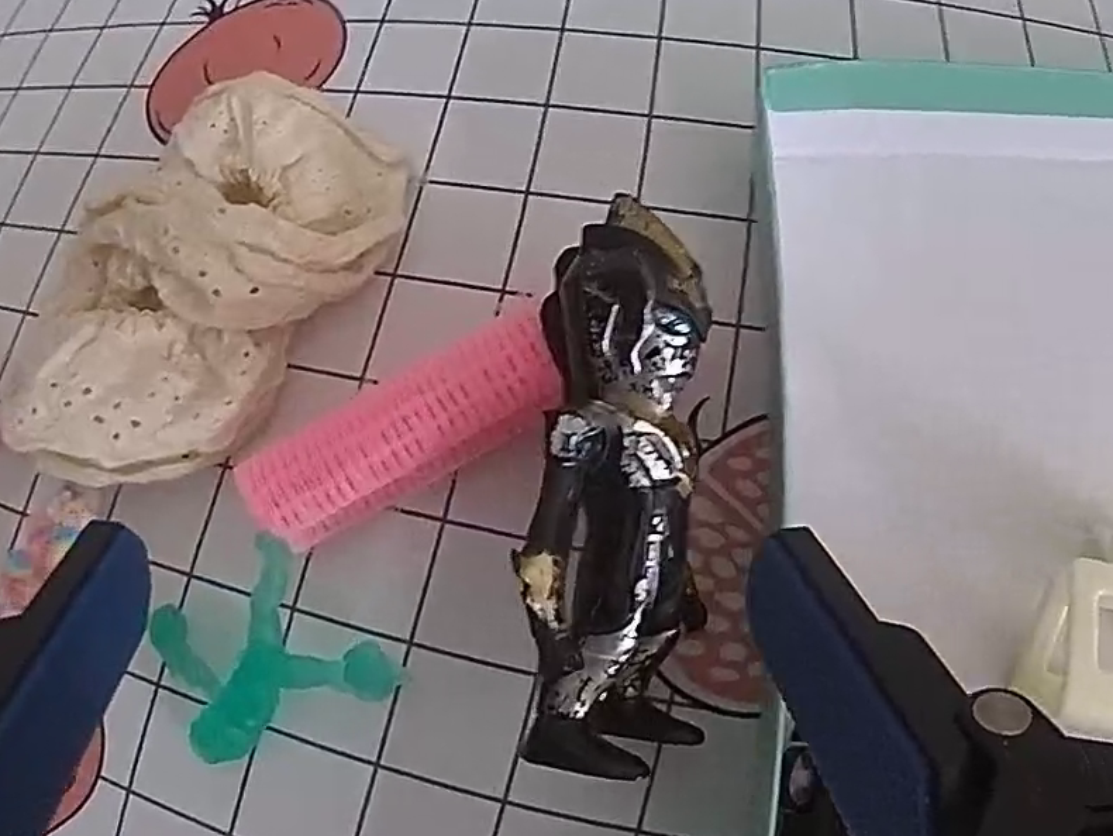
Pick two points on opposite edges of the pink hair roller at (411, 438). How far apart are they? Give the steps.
True span: about 2.4 cm
Opposite edges: (381, 382), (434, 479)
Span in pixels = sqrt((434 - 381)^2 + (479 - 382)^2) = 111 px
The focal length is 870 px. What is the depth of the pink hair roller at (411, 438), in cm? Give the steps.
Distance from the camera = focal length * true span / span in pixels = 870 * 2.4 / 111 = 18.8 cm
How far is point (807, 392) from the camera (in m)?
0.185
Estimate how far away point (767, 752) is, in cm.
14.1
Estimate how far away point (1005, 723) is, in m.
0.064
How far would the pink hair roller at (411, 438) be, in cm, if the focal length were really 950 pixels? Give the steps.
Distance from the camera = focal length * true span / span in pixels = 950 * 2.4 / 111 = 20.5 cm
